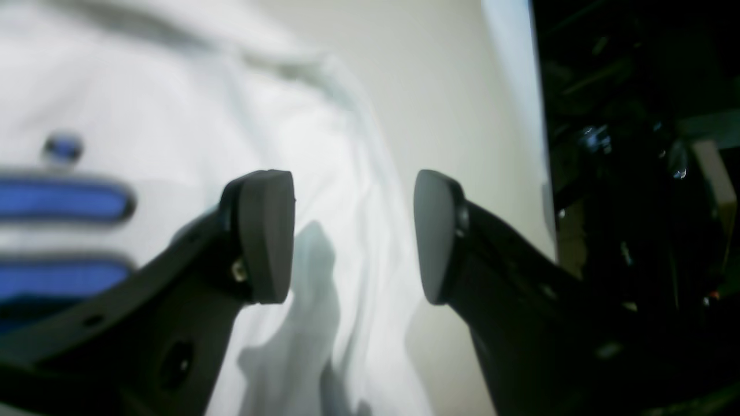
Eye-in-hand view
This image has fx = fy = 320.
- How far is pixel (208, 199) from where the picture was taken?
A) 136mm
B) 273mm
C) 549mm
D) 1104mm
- A
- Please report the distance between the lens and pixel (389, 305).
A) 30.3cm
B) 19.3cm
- B
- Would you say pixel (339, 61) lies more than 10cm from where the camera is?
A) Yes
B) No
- A
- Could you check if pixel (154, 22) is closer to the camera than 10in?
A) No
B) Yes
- B
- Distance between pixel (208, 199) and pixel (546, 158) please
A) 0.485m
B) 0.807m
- A
